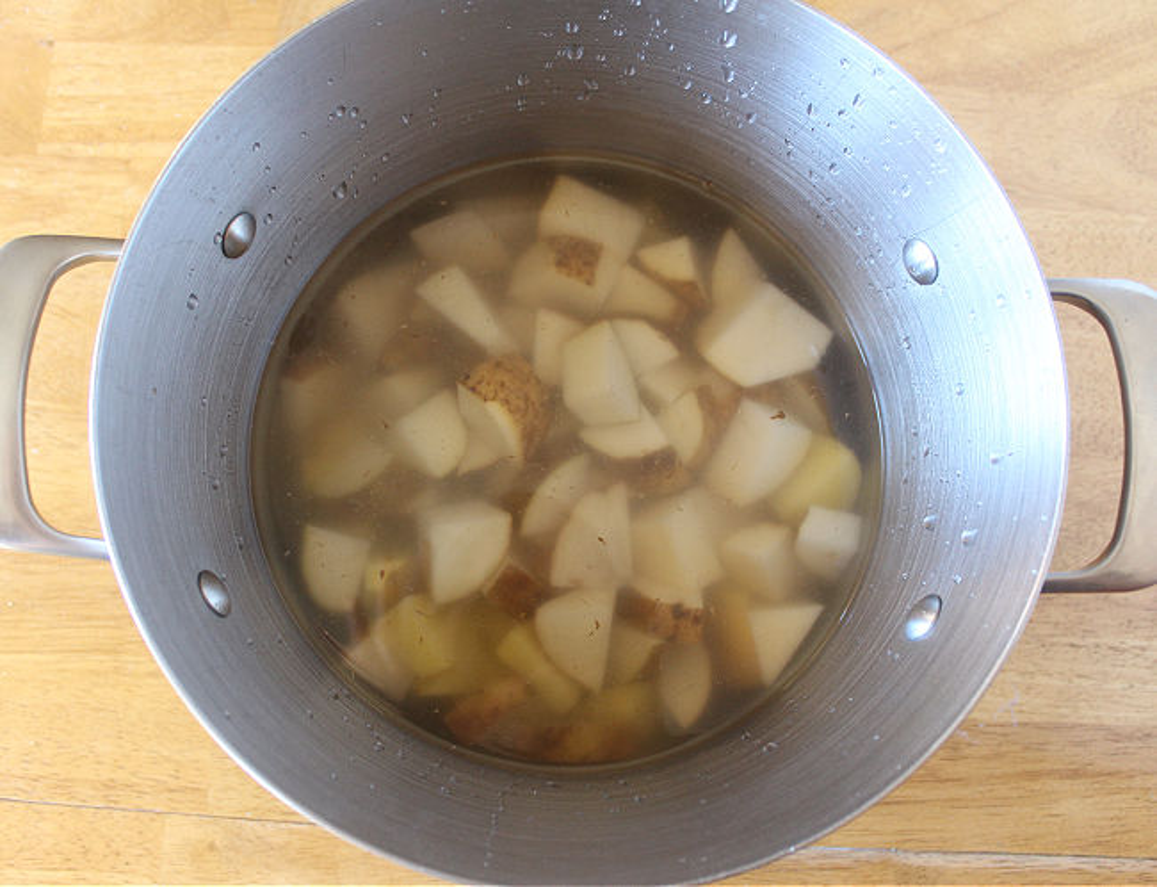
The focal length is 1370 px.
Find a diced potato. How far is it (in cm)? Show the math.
Position in the image: (762, 337)
Endpoints: (696, 342), (830, 333)
Span in the image = √((830 − 696)² + (342 − 333)²) = 134 px
Physical span ≈ 4.9 cm
Distance from the camera = focal length × physical span ÷ span in the image = 1370 × 4.9 ÷ 134 = 50.1 cm
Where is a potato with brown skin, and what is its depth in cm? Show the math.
Position in the image: (506, 405)
Endpoints: (483, 362), (533, 453)
Span in the image = √((533 − 483)² + (453 − 362)²) = 104 px
Physical span ≈ 3.6 cm
Distance from the camera = focal length × physical span ÷ span in the image = 1370 × 3.6 ÷ 104 = 47.4 cm
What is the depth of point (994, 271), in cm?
43.0
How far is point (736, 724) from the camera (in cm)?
46.7
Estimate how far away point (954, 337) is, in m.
0.457
